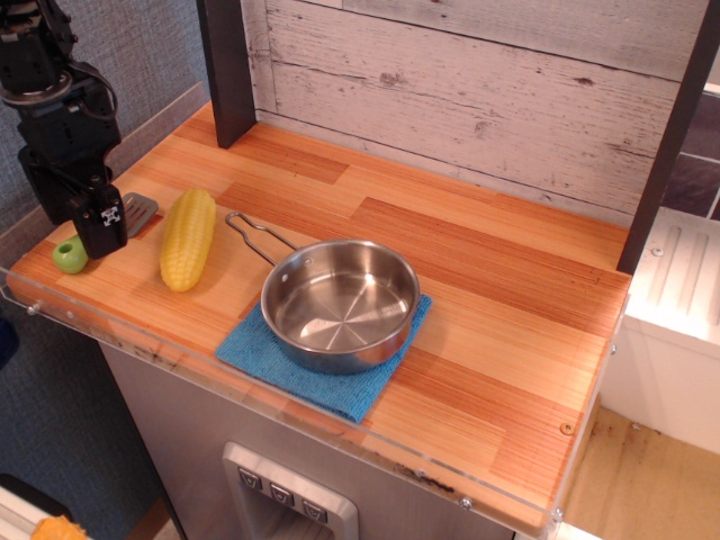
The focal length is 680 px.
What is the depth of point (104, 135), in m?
0.422
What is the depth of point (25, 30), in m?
0.361
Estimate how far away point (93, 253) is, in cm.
43.2
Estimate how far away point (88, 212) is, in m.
0.408
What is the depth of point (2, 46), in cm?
36.3
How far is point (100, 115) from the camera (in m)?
0.414
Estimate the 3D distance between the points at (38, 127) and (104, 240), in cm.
8.0
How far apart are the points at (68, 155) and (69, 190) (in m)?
0.028
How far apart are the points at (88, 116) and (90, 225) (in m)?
0.065
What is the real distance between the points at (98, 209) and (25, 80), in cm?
8.0
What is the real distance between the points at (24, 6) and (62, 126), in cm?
6.8
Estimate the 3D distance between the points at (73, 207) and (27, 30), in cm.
10.0
